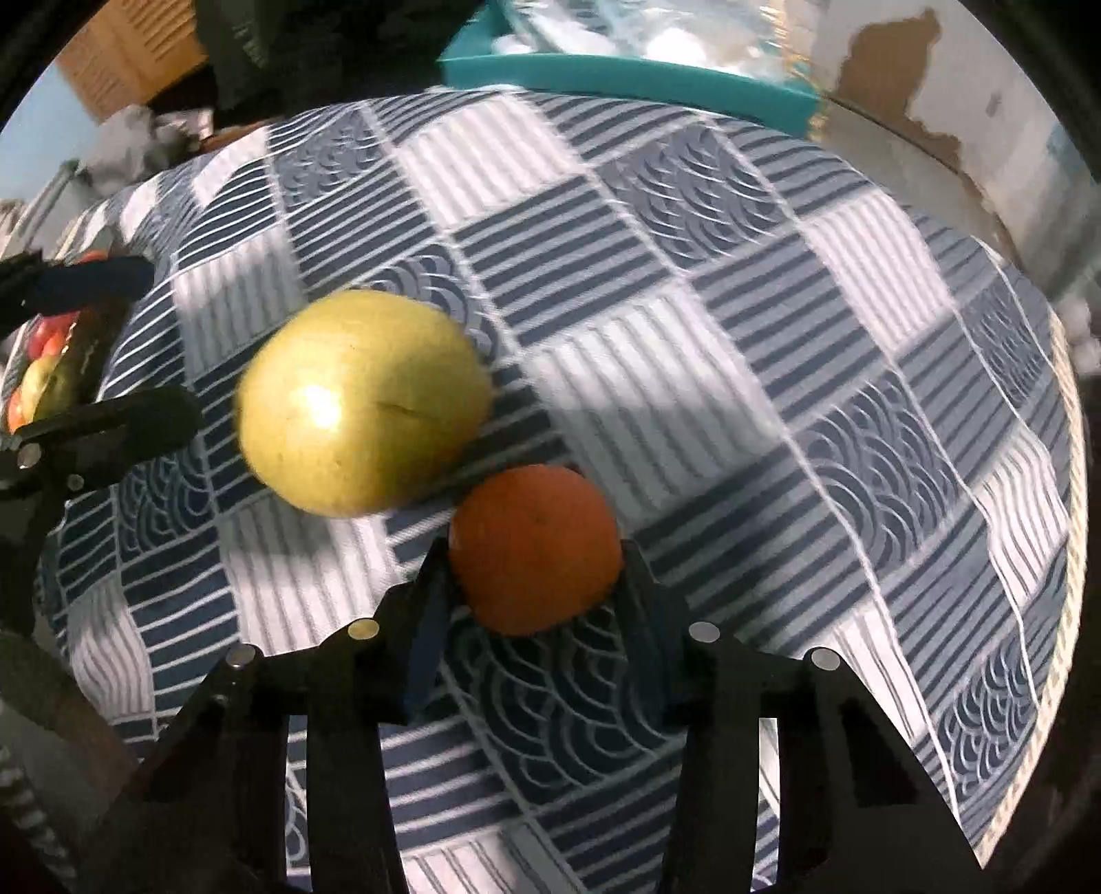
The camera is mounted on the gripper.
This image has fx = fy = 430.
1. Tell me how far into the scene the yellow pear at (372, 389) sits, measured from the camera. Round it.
10 centimetres.
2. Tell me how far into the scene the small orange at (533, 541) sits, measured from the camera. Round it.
9 centimetres.
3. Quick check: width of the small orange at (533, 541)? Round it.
About 4 centimetres across.
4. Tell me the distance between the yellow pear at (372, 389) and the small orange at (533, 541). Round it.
approx 5 centimetres
